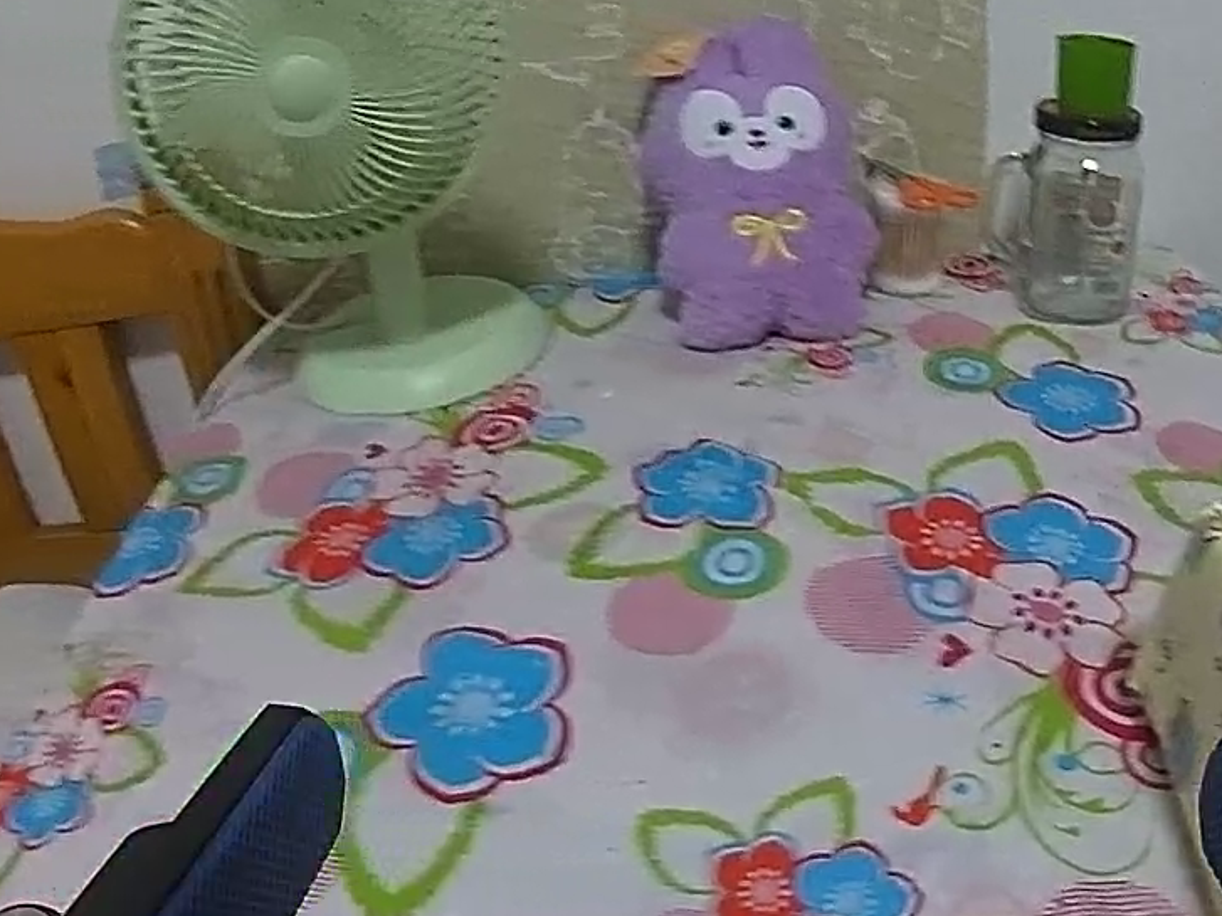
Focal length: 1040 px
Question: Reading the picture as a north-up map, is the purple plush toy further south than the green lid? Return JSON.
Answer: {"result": "yes"}

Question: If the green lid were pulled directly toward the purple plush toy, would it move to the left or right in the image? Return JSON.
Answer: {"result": "left"}

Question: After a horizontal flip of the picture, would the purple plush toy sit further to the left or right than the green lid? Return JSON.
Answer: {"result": "right"}

